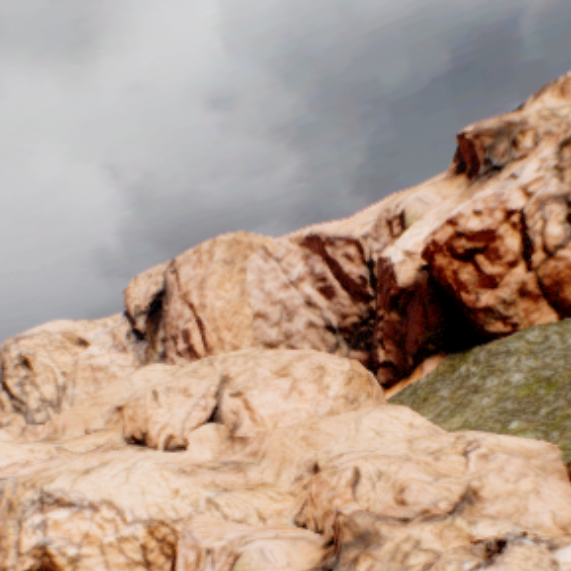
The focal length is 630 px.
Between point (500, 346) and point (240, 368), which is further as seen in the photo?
point (240, 368)

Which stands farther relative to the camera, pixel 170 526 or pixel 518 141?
pixel 518 141

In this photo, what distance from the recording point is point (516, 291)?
50.5 m

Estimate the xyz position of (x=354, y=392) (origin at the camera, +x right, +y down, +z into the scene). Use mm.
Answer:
(5505, 8653, 49081)

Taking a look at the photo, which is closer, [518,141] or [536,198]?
[536,198]

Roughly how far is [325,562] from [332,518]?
3.45 meters

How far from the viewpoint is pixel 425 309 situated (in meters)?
60.4

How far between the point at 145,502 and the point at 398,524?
14.3 meters

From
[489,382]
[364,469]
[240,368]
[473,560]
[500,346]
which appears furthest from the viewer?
[240,368]

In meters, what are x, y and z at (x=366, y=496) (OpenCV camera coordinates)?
(4.03, 10.57, 29.82)

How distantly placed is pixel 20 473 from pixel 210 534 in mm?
13068

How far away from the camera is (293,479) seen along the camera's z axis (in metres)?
36.7

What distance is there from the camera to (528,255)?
50478mm

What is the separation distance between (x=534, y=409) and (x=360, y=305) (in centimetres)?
4093

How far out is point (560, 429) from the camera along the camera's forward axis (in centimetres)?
3359

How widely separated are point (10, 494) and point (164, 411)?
17.8 metres

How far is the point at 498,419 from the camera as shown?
39642mm

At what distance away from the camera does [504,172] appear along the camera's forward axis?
6637 cm

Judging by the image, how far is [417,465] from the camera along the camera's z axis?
101ft

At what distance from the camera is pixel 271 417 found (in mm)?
49026

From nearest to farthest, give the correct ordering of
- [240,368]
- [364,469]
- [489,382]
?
1. [364,469]
2. [489,382]
3. [240,368]

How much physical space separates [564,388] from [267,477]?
783 inches

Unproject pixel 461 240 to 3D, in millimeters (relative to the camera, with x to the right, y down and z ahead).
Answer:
(14980, -3367, 54709)
